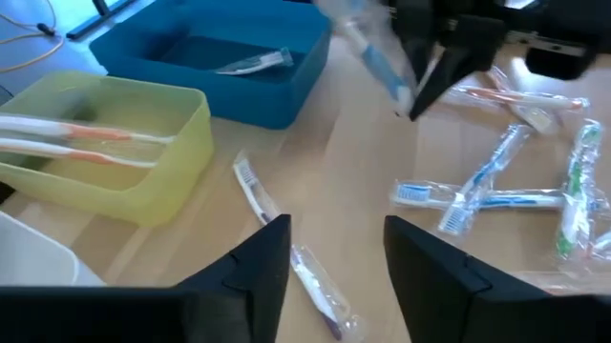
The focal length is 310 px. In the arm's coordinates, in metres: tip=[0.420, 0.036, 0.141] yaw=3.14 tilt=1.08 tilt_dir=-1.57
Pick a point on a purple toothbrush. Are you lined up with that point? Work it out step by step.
Purple toothbrush: at (313, 285)
Spot straight below the gripper: (323, 339)
Error right in the picture ~ -0.007 m
Error up in the picture ~ 0.035 m
Picture right, in the arm's axes = (cos(yaw), sin(yaw)) = (cos(3.14), sin(3.14)) = (-1.000, 0.002)
Picture up, in the arm's axes = (-sin(yaw), cos(yaw)) = (-0.002, -1.000)
Move = error right * picture right + error up * picture up = -0.007 * (-1.000, 0.002) + 0.035 * (-0.002, -1.000) = (0.007, -0.035) m
Target = tip + move = (0.420, 0.036) + (0.007, -0.035) = (0.427, 0.001) m
Distance to move = sqrt(0.007**2 + (-0.035)**2) = 0.036 m
Lined up (within 0.02 m)? 0.036 >= 0.02, so no
